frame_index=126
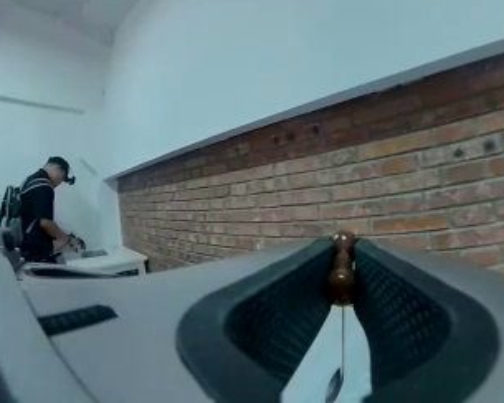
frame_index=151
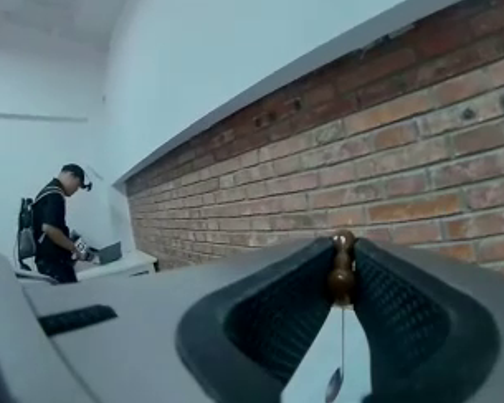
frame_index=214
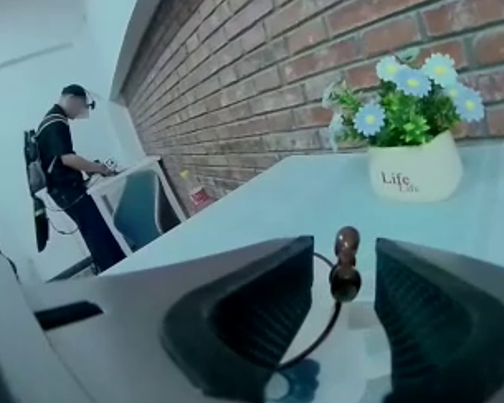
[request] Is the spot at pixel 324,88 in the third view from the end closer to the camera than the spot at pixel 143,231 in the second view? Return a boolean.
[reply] True
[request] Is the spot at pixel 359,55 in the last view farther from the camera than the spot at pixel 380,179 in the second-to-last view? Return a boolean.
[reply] False
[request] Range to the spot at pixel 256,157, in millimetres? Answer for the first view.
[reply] About 1053 millimeters.
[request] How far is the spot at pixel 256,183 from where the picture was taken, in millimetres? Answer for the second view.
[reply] About 909 millimeters.
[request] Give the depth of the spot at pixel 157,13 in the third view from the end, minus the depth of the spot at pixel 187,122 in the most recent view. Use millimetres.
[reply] 358 millimeters.
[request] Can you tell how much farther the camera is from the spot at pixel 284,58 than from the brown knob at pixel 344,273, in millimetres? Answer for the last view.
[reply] About 408 millimeters.
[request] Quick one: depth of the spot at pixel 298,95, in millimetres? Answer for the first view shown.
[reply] About 684 millimeters.
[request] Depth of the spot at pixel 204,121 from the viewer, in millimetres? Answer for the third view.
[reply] About 1040 millimeters.
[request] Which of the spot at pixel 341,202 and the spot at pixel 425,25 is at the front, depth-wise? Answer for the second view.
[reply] The spot at pixel 425,25.
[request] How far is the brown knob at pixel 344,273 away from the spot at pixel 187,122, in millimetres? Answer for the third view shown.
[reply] About 1227 millimeters.
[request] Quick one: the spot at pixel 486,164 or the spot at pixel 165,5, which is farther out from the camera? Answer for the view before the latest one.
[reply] The spot at pixel 165,5.
